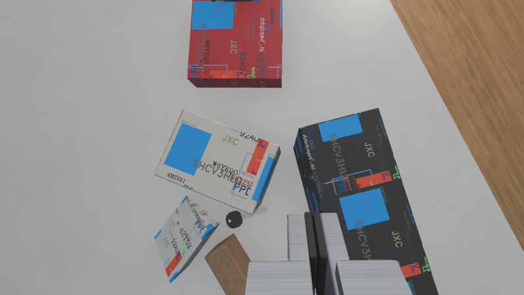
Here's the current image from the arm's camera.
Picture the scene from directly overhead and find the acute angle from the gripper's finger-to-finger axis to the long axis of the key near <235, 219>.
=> 16 deg.
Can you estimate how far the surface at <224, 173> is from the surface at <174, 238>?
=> 0.111 metres.
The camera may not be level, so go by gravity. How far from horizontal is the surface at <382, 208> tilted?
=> 0 deg.
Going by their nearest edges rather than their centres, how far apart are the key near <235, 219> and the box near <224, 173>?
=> 0.003 metres.
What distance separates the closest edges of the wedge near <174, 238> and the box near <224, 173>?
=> 0.023 metres.
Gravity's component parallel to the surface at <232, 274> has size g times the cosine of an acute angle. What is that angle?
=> 90 deg.
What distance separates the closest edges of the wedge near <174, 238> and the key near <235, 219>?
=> 0.007 metres.
